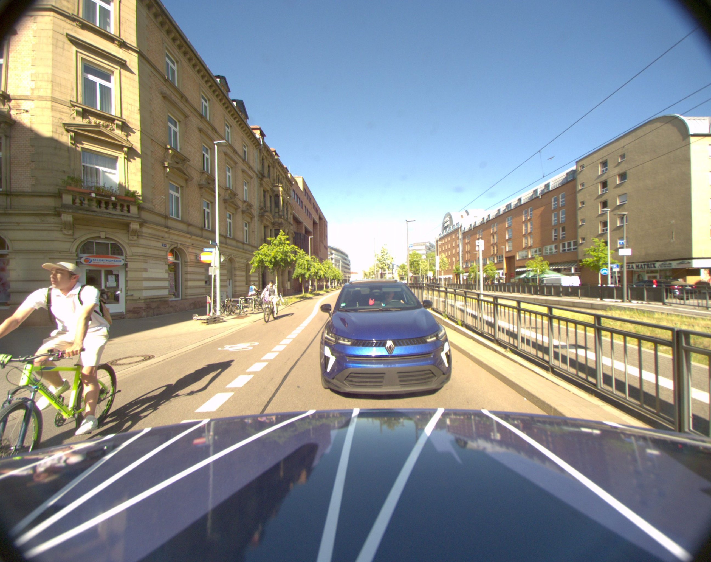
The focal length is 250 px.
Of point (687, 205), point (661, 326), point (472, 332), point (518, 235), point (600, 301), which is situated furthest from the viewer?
point (518, 235)

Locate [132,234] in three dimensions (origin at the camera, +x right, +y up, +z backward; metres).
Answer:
(-10.24, 2.25, -11.38)

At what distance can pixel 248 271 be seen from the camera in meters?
23.6

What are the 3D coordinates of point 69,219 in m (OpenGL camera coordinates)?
(-11.14, 2.49, -9.69)

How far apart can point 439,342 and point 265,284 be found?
26.6 m

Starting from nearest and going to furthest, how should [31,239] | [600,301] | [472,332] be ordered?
[472,332], [31,239], [600,301]

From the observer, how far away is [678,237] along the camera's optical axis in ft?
85.8

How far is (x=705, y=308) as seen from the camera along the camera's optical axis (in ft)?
37.0

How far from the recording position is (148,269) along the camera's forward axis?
1229cm

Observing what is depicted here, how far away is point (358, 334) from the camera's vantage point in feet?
10.6

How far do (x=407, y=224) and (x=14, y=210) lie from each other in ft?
55.5

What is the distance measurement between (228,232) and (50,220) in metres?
10.5

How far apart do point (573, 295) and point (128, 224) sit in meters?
24.7

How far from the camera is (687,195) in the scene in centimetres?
2541

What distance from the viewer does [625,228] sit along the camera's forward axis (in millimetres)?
31392

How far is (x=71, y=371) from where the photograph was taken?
219 cm

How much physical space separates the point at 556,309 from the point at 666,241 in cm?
2765

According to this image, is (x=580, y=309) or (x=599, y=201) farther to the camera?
(x=599, y=201)

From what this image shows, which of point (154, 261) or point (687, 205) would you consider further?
point (687, 205)

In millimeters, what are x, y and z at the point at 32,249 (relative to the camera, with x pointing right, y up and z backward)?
(-12747, 1327, -9808)

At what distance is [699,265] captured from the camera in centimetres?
2539

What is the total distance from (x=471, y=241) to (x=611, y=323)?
73.0 m
